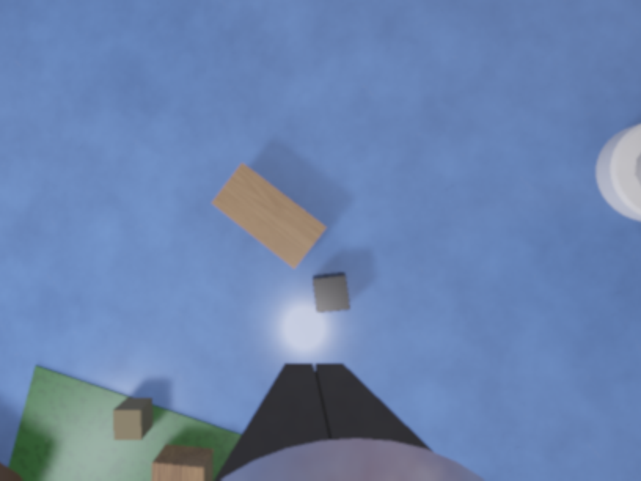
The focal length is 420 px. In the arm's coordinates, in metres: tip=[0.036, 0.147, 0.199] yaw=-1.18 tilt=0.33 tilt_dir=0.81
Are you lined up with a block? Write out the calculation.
Block: pixel (330, 293)
Spot straight below the gripper: (322, 268)
Offset right in the image: about 0.009 m
Offset up in the image: about -0.019 m
Image right, in the arm's axes = (cos(yaw), sin(yaw)) = (cos(-1.18), sin(-1.18)) = (0.381, -0.925)
Image up, in the arm's axes = (-sin(yaw), cos(yaw)) = (0.925, 0.381)
Move = offset right * image right + offset up * image up = 0.009 * (0.381, -0.925) + (-0.019) * (0.925, 0.381) = (-0.014, -0.016) m
Target = tip + move = (0.036, 0.147) + (-0.014, -0.016) = (0.022, 0.131) m
Length of the move = sqrt((-0.014)^2 + (-0.016)^2) = 0.021 m
Lined up (within 0.02 m)? 0.021 >= 0.02, so no
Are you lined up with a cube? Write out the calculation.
Cube: pixel (132, 418)
Spot straight below the gripper: (322, 268)
Offset right in the image: about -0.180 m
Offset up in the image: about -0.143 m
Image right, in the arm's axes = (cos(yaw), sin(yaw)) = (cos(-1.18), sin(-1.18)) = (0.381, -0.925)
Image up, in the arm's axes = (-sin(yaw), cos(yaw)) = (0.925, 0.381)
Move = offset right * image right + offset up * image up = -0.180 * (0.381, -0.925) + (-0.143) * (0.925, 0.381) = (-0.201, 0.112) m
Target = tip + move = (0.036, 0.147) + (-0.201, 0.112) = (-0.165, 0.259) m
Length of the move = sqrt((-0.201)^2 + 0.112^2) = 0.230 m
Lined up (within 0.02 m)? 0.230 >= 0.02, so no
